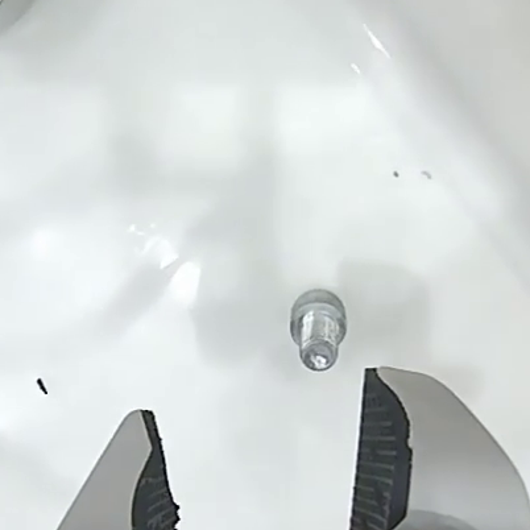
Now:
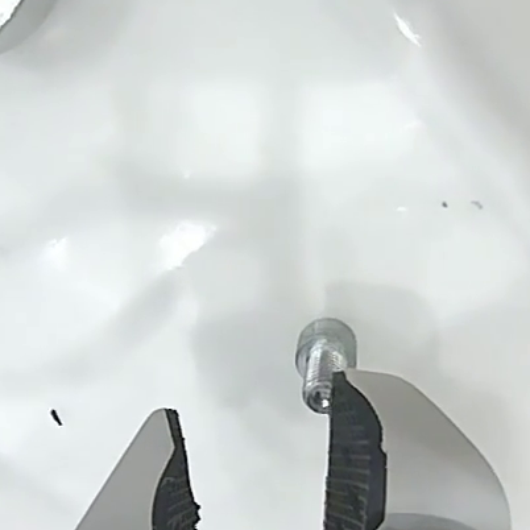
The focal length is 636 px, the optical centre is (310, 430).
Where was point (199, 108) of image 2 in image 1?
[177, 91]
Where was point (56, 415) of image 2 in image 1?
[41, 384]
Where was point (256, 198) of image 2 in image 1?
[231, 176]
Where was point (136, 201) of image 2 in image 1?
[119, 179]
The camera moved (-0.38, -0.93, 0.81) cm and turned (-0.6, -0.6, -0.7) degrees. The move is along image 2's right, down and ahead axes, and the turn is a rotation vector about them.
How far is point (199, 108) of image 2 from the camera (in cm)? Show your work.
Same point in image 1: (177, 91)
Lens distortion: small
Corrected for the turn = (177, 91) rotated by (0.6, 0.6, 0.7) degrees = (187, 82)
Shift in y = 82 − 108 = -26 px
Pixels from centre = 82 − 430 = -348 px
Depth = (focal length × move down − pixels from centre × move ahead) / shift = (636 × (-0.93) − (-348) × 0.81) / (-26) = (-591.48 − (-281.88)) / (-26) = -309.6 / (-26) = 11.9 cm
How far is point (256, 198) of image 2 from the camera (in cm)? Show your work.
Same point in image 1: (231, 176)
Lens distortion: small
Corrected for the turn = (231, 176) rotated by (0.6, 0.6, 0.7) degrees = (241, 168)
Shift in y = 168 − 198 = -30 px
Pixels from centre = 168 − 430 = -262 px
Depth = (focal length × move down − pixels from centre × move ahead) / shift = (636 × (-0.93) − (-262) × 0.81) / (-30) = (-591.48 − (-212.22)) / (-30) = -379.26 / (-30) = 12.6 cm
